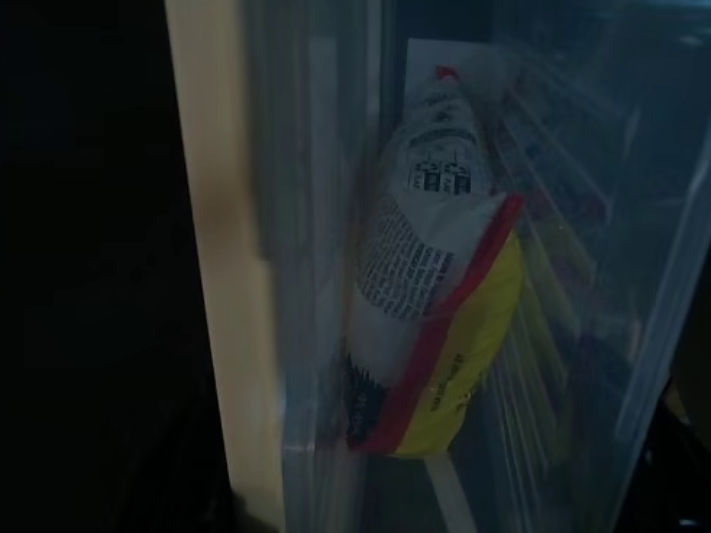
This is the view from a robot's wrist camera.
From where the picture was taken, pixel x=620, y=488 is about 2.9 in away.
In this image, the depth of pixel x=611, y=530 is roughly 2.9 in.
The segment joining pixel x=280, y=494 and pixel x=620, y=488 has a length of 1.7 in.
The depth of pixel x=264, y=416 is 2.7 in.
